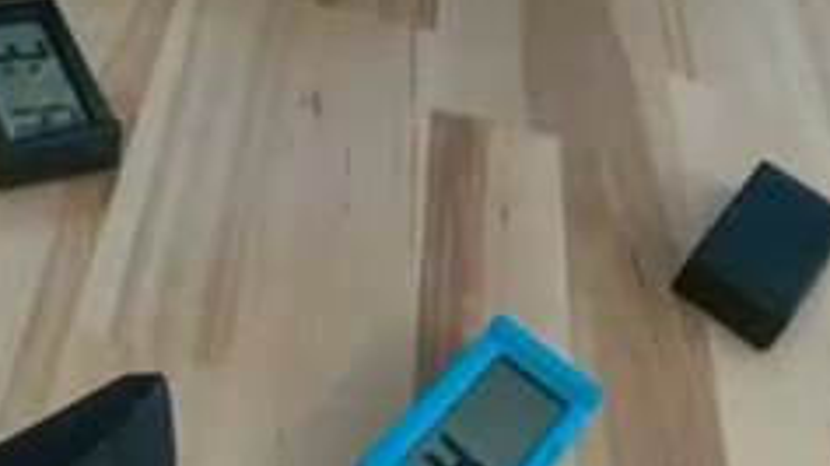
From the image, the width of the black block near x=744, y=282 is estimated at 3.3 cm.
